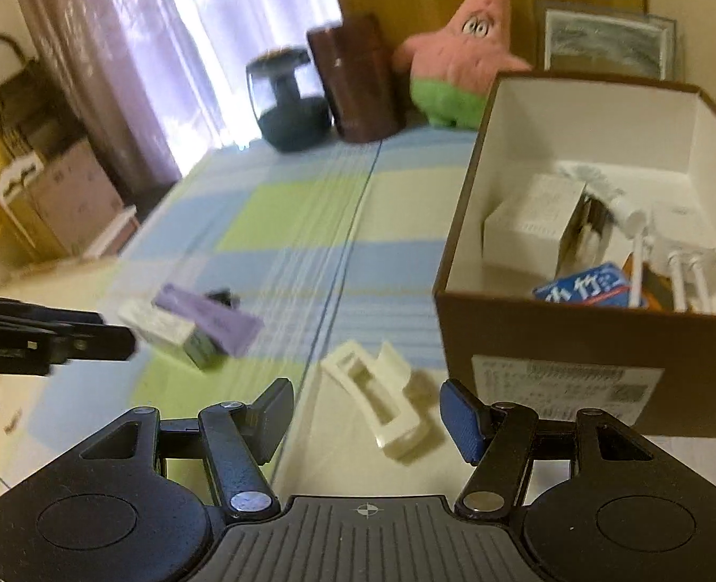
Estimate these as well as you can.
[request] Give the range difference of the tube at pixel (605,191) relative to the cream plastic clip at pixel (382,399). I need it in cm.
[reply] 8.4 centimeters
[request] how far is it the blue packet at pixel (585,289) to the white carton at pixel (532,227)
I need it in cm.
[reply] 6.0 centimeters
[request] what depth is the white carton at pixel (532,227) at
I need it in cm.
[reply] 26.1 centimeters
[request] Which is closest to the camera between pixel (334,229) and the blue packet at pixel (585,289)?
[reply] the blue packet at pixel (585,289)
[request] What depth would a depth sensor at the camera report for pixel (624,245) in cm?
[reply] 30.7 centimeters
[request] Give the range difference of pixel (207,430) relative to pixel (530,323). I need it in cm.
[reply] -8.2 centimeters
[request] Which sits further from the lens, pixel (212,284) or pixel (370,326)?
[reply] pixel (212,284)
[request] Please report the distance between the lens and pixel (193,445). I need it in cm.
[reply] 8.2 centimeters
